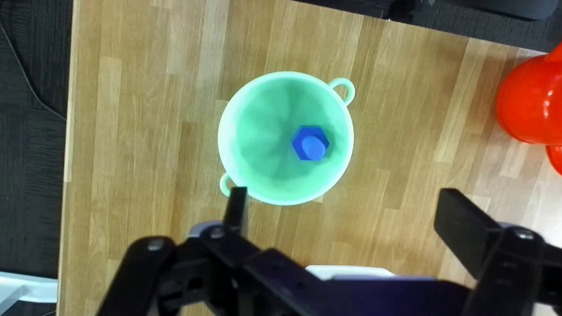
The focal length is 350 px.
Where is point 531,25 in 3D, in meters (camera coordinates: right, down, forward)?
(0.820, -0.434, 1.140)

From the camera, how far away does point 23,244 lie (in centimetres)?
124.5

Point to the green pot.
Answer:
(260, 142)

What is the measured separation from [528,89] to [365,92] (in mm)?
181

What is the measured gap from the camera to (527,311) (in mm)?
76

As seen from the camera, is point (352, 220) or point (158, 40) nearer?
point (158, 40)

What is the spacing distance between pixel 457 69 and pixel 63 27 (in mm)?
1164

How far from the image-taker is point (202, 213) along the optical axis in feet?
1.549

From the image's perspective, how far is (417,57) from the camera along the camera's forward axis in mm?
437

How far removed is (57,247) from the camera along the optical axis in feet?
4.092

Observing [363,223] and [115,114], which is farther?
[363,223]

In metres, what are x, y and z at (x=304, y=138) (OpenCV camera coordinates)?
(0.029, -0.024, 0.426)

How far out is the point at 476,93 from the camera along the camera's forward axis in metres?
0.448

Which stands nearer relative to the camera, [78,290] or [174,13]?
[174,13]

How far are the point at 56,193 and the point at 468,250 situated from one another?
4.517 ft

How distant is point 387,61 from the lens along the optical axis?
1.432 feet

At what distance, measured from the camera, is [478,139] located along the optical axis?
18.15 inches

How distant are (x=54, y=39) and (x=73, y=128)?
0.875 metres
